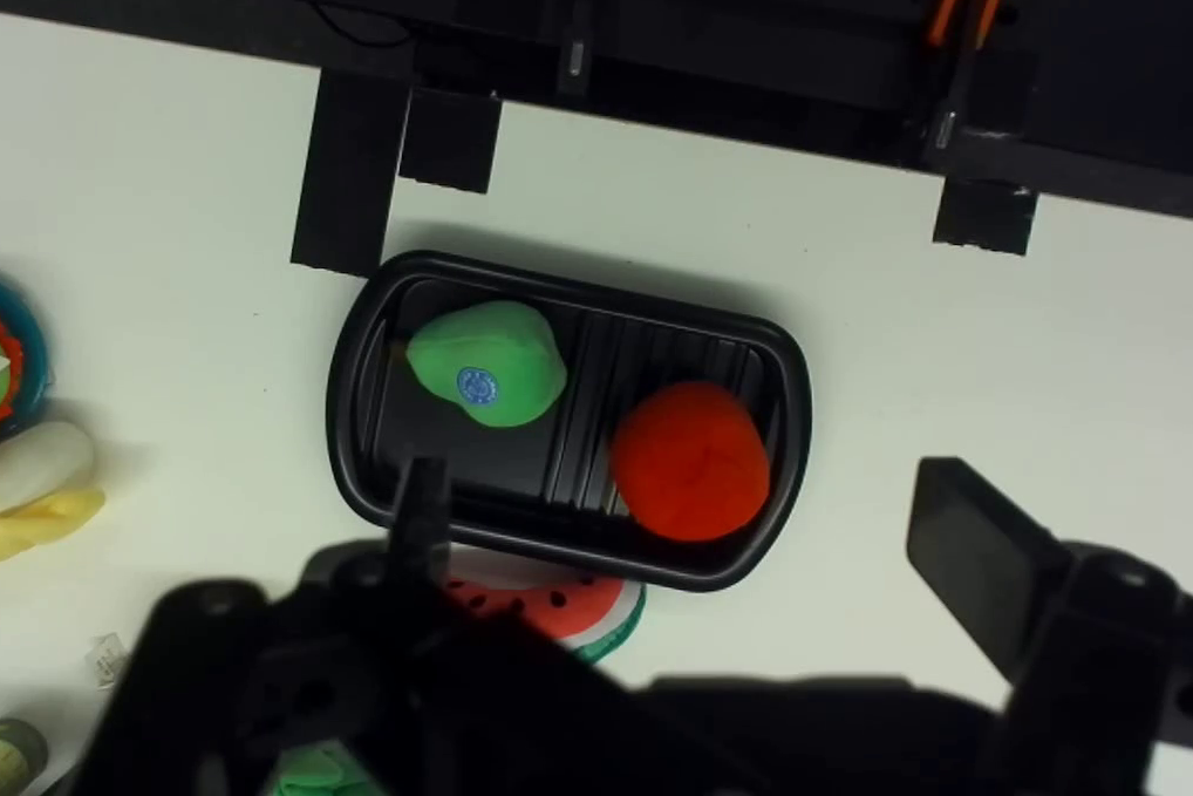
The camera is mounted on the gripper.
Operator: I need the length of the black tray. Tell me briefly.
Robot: Probably 25.8 cm.
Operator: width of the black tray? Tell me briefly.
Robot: Around 15.0 cm, I'd say.
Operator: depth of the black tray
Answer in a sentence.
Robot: It's roughly 49.0 cm from the lens.
